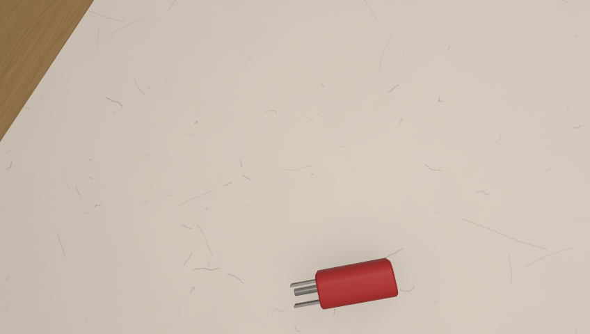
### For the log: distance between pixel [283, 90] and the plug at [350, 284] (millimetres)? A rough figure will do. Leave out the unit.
146

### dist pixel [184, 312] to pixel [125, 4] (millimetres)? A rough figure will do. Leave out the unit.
251

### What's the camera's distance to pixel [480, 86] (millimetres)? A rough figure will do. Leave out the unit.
257

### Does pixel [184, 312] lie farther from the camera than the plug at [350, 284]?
Yep.

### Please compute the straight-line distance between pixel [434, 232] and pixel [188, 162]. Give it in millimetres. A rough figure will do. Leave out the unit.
183

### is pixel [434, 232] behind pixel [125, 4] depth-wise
Nope.

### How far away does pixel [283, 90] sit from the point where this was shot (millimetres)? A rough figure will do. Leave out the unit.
275

